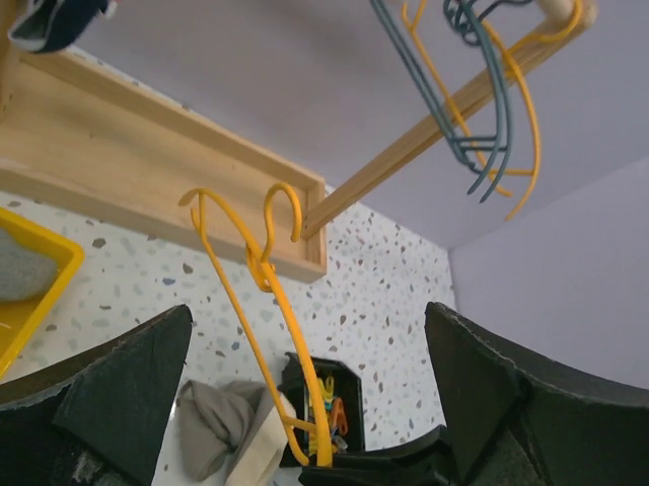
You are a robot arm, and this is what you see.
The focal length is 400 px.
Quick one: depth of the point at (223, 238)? 0.638 m
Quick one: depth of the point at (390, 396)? 0.805 m
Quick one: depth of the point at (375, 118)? 0.796 m
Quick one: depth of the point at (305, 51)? 0.675 m
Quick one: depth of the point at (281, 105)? 0.773 m
